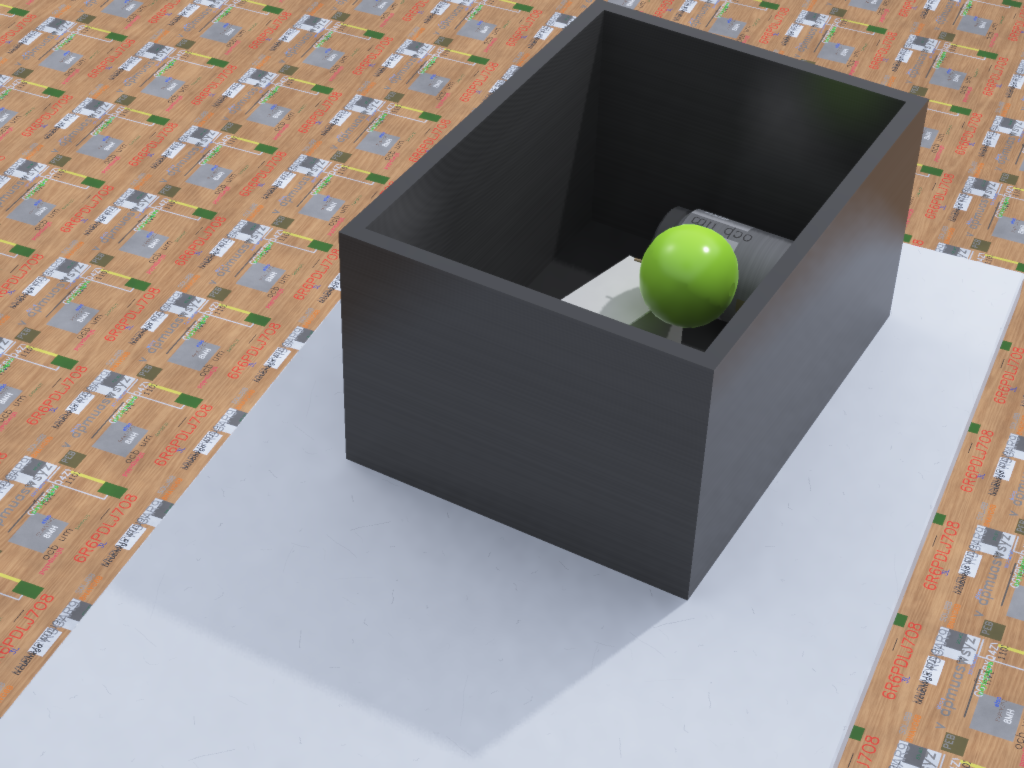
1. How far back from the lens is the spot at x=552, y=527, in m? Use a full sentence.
The spot at x=552, y=527 appears at a camera distance of 1.56 metres.
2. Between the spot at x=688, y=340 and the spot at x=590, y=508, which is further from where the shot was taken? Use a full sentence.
Measured from the camera, the farther of the spot at x=590, y=508 and the spot at x=688, y=340 is the spot at x=688, y=340.
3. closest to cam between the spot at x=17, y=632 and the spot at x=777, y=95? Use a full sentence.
In the depth comparison of the spot at x=17, y=632 and the spot at x=777, y=95, the closer one is the spot at x=777, y=95.
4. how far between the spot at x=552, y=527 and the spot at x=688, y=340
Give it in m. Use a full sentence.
In the real scene, the spot at x=552, y=527 and the spot at x=688, y=340 are separated by 0.27 metres, point to point.
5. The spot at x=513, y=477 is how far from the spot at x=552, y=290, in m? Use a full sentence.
A straight line from the spot at x=552, y=290 to the spot at x=513, y=477 would be 0.30 metres long.
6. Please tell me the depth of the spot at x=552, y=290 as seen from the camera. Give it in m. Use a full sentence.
Relative to the camera, the spot at x=552, y=290 sits at a depth of 1.81 metres.
